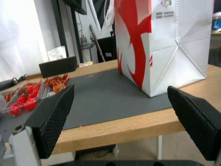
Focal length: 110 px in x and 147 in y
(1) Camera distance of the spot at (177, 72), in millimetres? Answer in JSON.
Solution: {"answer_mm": 301}
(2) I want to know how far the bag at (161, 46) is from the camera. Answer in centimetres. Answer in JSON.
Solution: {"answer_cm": 27.8}
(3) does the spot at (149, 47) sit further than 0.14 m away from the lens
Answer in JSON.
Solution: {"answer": true}
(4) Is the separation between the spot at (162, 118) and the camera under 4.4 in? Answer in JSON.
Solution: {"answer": false}
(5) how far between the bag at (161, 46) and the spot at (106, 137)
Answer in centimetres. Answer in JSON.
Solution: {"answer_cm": 20.9}
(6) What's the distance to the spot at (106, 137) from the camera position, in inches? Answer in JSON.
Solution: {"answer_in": 8.5}
